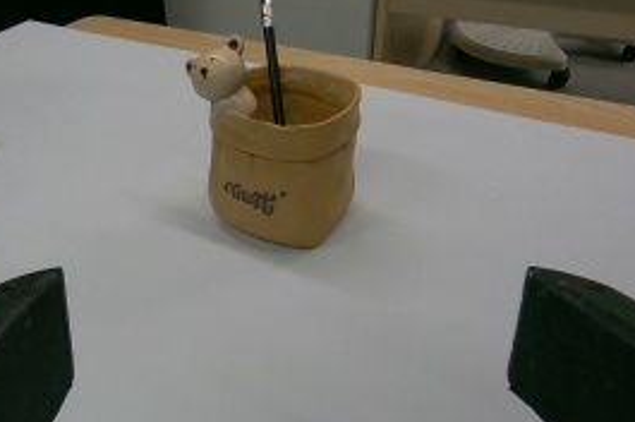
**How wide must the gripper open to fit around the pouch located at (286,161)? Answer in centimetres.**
7.3 cm

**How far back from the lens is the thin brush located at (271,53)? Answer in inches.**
11.3 in

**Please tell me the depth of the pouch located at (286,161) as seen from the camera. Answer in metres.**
0.255 m

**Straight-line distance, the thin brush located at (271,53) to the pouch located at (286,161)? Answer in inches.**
2.9 in

